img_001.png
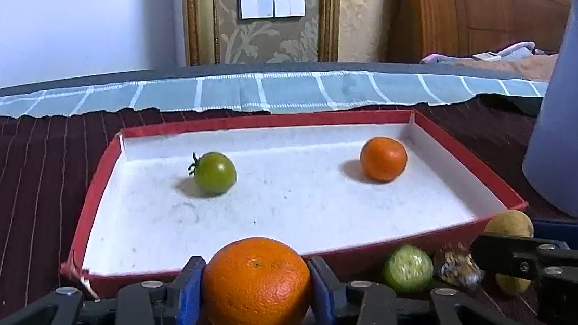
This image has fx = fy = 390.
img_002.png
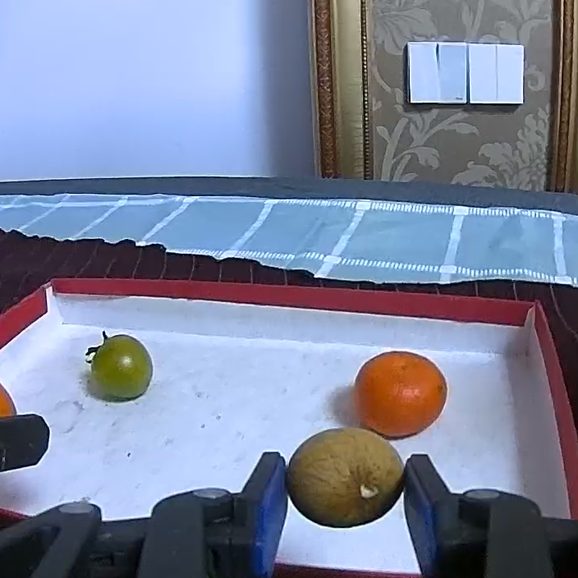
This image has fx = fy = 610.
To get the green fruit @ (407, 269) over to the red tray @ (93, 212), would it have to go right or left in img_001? Left
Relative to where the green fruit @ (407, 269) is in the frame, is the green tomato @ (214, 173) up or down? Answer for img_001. Up
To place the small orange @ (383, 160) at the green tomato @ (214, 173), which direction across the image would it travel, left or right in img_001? Left
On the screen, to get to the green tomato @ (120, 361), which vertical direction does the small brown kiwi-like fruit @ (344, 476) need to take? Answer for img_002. Up
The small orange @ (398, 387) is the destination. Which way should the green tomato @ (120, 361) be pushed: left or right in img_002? Right
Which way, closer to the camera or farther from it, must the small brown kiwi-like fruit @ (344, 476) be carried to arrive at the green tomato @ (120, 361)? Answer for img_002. Farther
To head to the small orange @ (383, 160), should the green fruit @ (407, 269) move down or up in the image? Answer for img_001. Up
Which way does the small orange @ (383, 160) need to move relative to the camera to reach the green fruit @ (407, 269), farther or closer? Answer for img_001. Closer
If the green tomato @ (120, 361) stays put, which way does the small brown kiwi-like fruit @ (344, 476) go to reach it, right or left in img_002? Left
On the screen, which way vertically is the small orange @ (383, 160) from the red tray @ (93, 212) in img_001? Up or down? Up
